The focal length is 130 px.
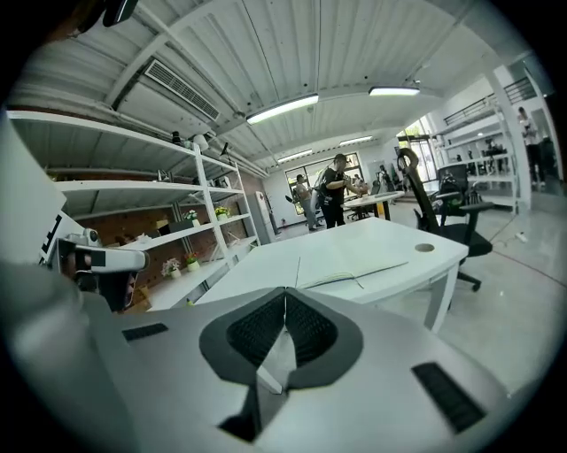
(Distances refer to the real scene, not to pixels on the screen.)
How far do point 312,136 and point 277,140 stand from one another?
42.22 inches

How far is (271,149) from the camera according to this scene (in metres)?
3.853

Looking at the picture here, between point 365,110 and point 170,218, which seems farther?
point 365,110

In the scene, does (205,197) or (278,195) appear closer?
(205,197)

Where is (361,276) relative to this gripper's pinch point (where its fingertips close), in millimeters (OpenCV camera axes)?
(185, 72, 173)

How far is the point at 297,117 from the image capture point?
2.519 meters

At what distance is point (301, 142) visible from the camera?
3668 mm

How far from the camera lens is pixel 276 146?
3.806m

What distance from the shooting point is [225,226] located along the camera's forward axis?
2.491 m

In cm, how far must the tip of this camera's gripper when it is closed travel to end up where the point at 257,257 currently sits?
57.2

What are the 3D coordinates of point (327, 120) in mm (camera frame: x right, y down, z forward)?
(1076, -2656, 2852)

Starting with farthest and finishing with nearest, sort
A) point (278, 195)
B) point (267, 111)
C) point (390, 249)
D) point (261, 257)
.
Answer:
point (278, 195), point (267, 111), point (261, 257), point (390, 249)

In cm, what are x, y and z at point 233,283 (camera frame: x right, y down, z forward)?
(-18.5, 21.3, 43.4)

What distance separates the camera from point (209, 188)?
140.3 cm

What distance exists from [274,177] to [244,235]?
3052mm

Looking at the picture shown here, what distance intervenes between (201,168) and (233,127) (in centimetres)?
139.3

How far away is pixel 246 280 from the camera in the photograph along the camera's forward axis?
43.5 centimetres

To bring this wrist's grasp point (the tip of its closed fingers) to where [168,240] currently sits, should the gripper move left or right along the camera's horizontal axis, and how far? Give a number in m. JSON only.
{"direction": "left", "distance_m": 0.841}

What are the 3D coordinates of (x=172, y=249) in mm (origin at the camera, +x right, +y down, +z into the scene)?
(-1356, 304, 1306)

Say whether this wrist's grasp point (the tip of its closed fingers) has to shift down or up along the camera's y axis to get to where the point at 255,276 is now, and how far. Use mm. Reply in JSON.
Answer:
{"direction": "down", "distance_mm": 135}

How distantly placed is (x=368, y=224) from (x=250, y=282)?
632 mm

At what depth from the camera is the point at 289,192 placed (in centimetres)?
531.5

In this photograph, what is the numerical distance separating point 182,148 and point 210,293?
144.3 cm

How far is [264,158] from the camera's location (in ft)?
14.136

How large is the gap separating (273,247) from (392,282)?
62.2cm

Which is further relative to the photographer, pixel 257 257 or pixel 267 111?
pixel 267 111

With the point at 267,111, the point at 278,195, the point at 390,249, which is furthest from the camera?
the point at 278,195
